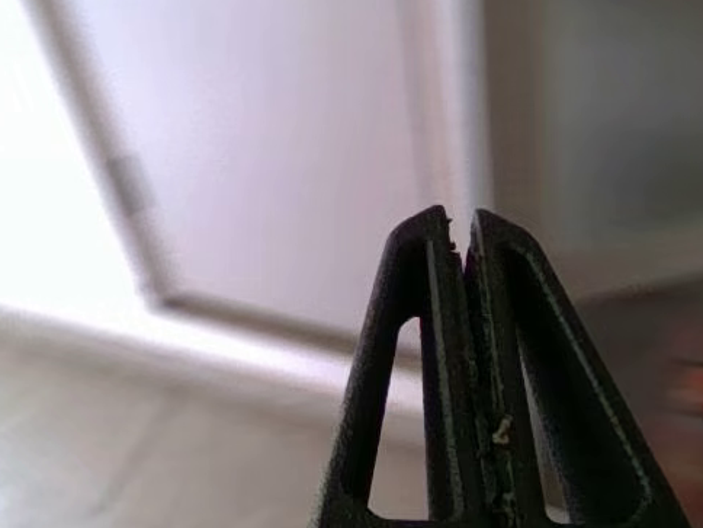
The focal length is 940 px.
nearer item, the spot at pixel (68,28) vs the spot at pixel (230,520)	The spot at pixel (68,28).
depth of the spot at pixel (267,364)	1.60m.
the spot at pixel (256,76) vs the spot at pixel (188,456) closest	The spot at pixel (256,76).
